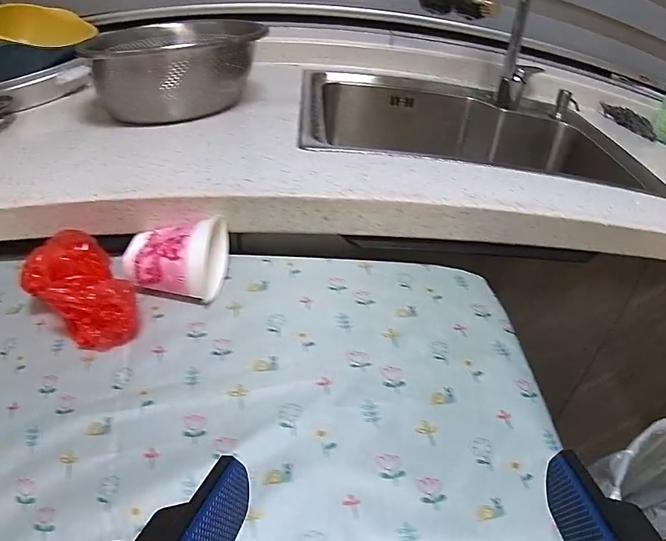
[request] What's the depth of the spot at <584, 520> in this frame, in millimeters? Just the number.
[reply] 78
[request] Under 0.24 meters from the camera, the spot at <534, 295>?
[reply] nope
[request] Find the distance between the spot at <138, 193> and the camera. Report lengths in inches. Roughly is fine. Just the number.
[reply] 17
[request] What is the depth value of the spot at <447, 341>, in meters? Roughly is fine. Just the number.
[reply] 0.39
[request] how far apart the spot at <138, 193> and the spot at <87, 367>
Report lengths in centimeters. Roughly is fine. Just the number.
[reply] 17
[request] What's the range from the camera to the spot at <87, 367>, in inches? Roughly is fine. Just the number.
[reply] 13
